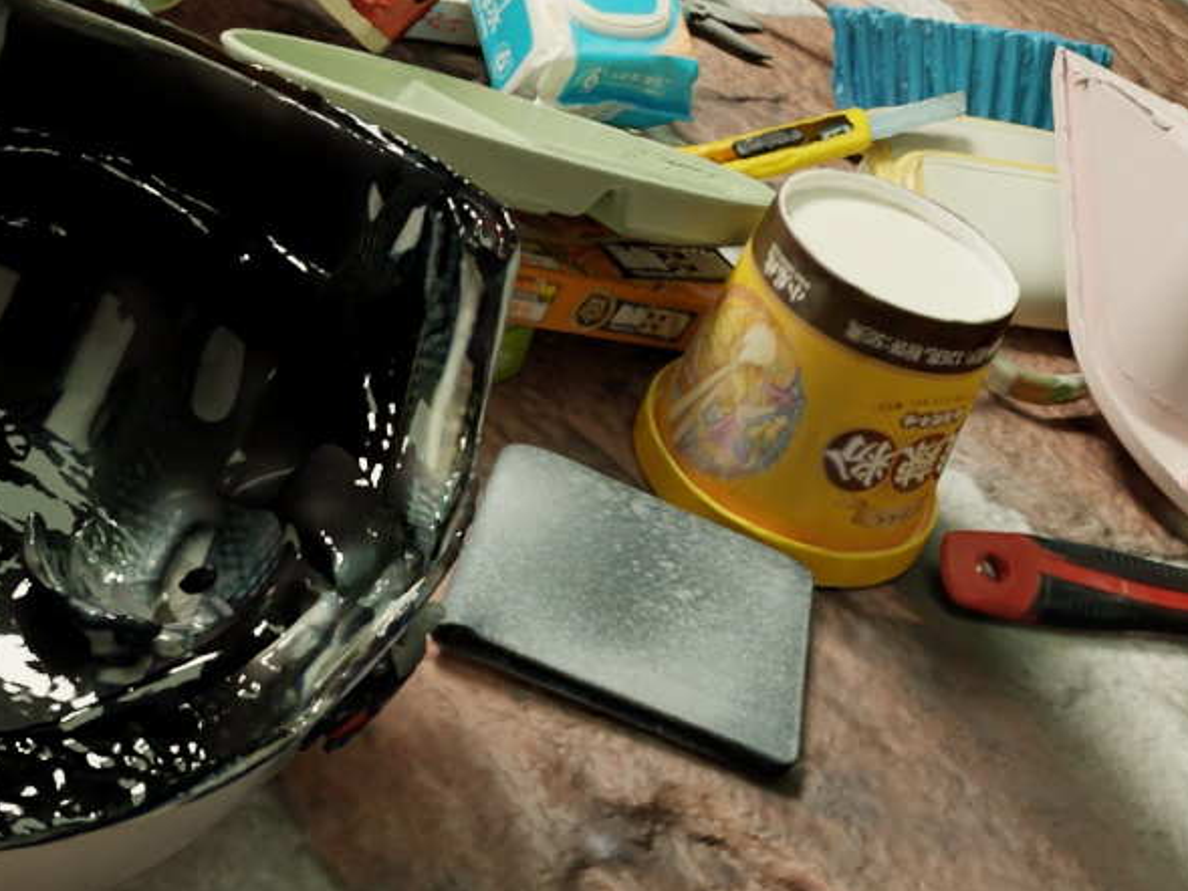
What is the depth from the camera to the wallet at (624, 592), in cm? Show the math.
Edges: (465, 539), (807, 683)
Actual size parallel to the image plane ≈ 12.1 cm
Size in pixels = √((807 - 465)² + (683 - 539)²) = 371 px
Focal length ≈ 1850 px
Depth = focal length × actual size / size in pixels = 1850 × 12.1 / 371 = 60.3 cm
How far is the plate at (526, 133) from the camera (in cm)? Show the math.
Edges: (219, 42), (763, 216)
Actual size parallel to the image plane ≈ 22.5 cm
Size in pixels = √((763 - 219)² + (216 - 42)²) = 571 px
Depth = focal length × actual size / size in pixels = 1850 × 22.5 / 571 = 72.9 cm
